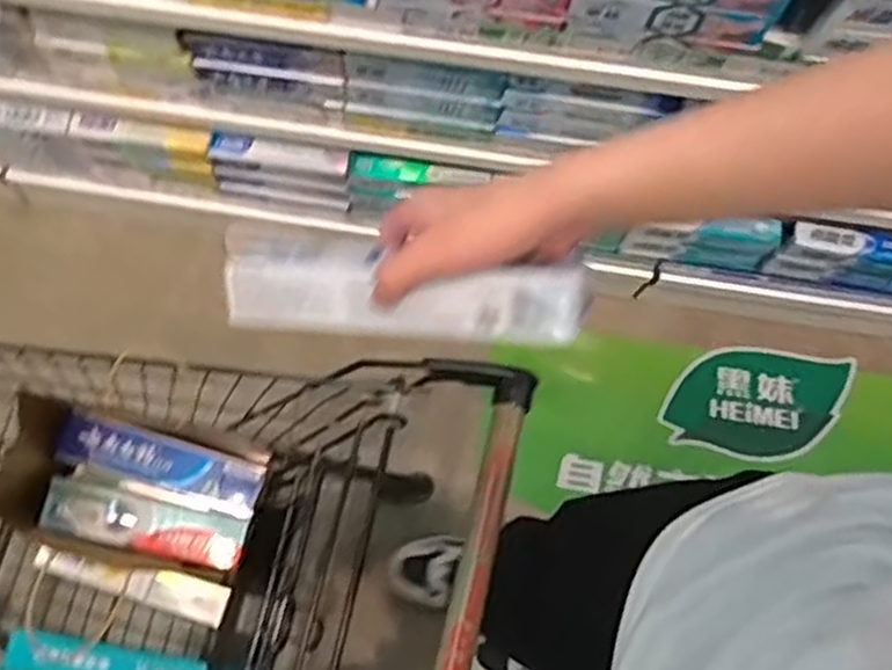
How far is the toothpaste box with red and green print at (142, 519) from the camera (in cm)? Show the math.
Opposite edges: (45, 499), (241, 546)
Actual size ≈ 23.0 cm
Size in the image = sqrt((241 - 45)^2 + (546 - 499)^2) = 202 px
Focal length ≈ 850 px
Depth = focal length * actual size / size in the image = 850 * 23.0 / 202 = 96.8 cm
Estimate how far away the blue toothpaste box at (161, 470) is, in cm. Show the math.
Opposite edges: (60, 435), (257, 497)
Actual size ≈ 23.3 cm
Size in the image = sqrt((257 - 60)^2 + (497 - 435)^2) = 207 px
Depth = focal length * actual size / size in the image = 850 * 23.3 / 207 = 95.7 cm
